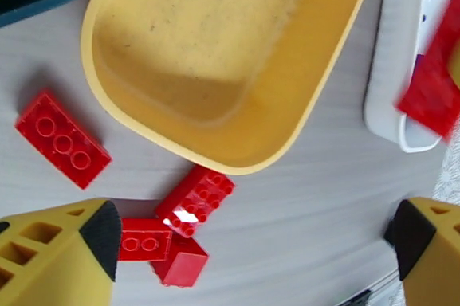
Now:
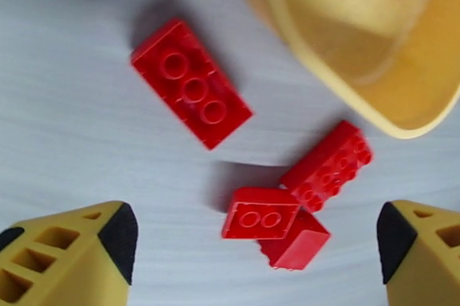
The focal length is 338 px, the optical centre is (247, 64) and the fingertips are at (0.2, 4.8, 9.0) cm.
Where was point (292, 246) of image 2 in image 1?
[174, 266]
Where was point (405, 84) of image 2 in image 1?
[252, 123]
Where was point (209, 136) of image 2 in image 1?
[80, 179]
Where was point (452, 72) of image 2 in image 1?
[293, 111]
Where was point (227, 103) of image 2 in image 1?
[89, 152]
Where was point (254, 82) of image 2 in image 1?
[115, 133]
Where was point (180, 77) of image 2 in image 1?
[51, 135]
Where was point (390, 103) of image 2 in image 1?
[232, 144]
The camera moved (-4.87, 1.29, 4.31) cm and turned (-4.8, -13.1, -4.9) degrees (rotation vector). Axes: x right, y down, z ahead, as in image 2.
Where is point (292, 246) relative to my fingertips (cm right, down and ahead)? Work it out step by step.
In image 1: (174, 266)
Lens distortion: too large to triangulate
Depth ≈ 20.5 cm
Right of the camera ≈ 3.2 cm
Down from the camera ≈ 12.6 cm
From the fingertips = (right, down, depth) − fingertips = (3.2, 12.6, 20.5) − (0.2, 4.8, 9.0) = (3.0, 7.8, 11.5) cm
Between the fingers? no
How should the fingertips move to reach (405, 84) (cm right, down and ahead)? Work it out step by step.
In image 1: (252, 123)
Lens distortion: too large to triangulate
Depth ≈ 21.3 cm
Right of the camera ≈ 10.9 cm
Down from the camera ≈ 1.3 cm
From the fingertips = (right, down, depth) − fingertips = (10.9, 1.3, 21.3) − (0.2, 4.8, 9.0) = (10.7, -3.5, 12.3) cm
Between the fingers? no
